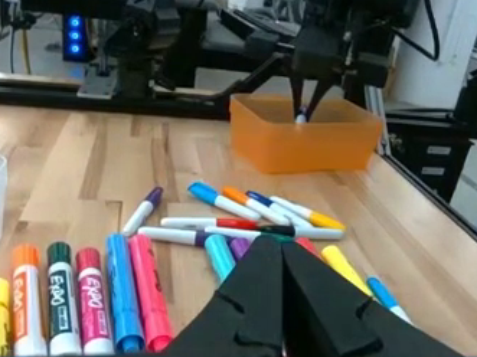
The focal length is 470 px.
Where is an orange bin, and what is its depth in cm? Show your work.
Location: (329, 144)
Edge pixels: (231, 134), (381, 134)
Span in pixels = 381 − 231 = 150 px
True span ≈ 20.4 cm
Depth = focal length × true span / span in pixels = 470 × 20.4 / 150 = 63.9 cm
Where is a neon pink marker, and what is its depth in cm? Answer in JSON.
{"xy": [156, 323], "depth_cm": 30.0}
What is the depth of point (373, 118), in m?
0.644
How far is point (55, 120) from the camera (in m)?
0.673
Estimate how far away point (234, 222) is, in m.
0.442
